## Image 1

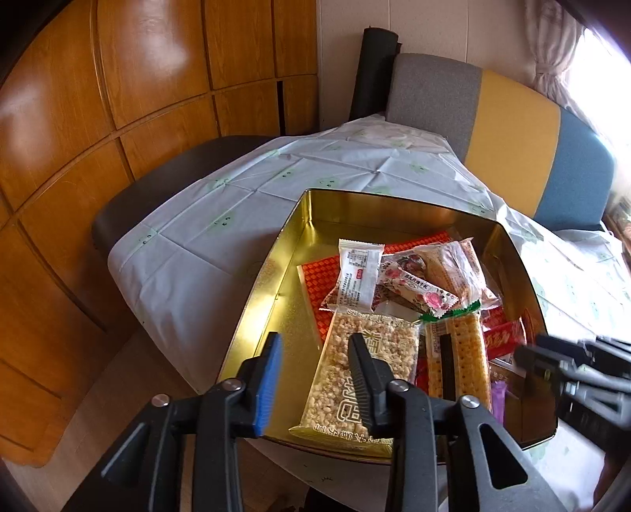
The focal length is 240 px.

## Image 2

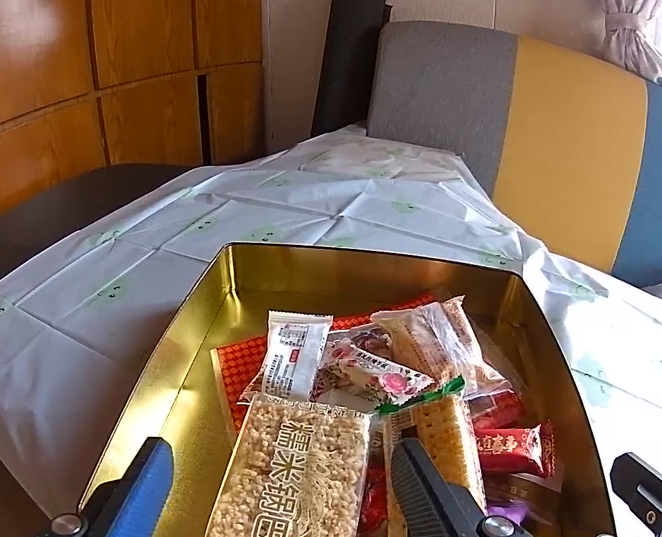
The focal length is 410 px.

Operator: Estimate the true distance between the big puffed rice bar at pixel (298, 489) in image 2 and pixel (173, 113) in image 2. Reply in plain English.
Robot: It's about 1.112 meters.
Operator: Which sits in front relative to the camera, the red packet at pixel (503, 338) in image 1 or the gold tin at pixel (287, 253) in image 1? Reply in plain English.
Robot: Pretty sure it's the red packet.
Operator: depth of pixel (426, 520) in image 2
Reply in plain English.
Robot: I'd say 0.078 meters.
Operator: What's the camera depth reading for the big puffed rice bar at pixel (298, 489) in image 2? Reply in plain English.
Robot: Roughly 0.185 meters.
